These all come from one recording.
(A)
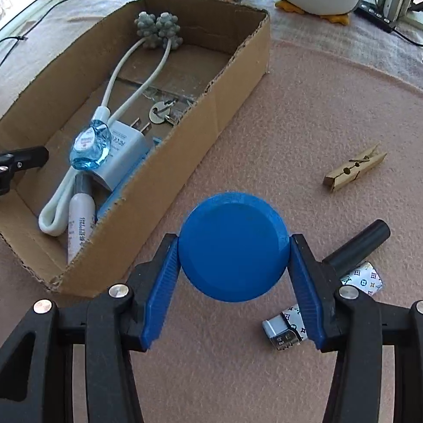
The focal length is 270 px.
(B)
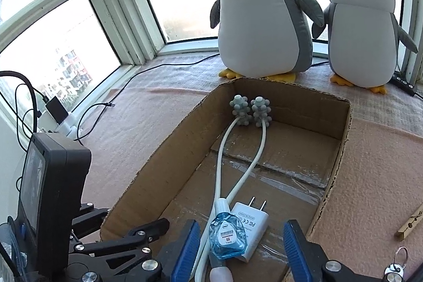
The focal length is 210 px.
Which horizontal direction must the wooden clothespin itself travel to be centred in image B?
left
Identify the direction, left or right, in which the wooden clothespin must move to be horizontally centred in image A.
left
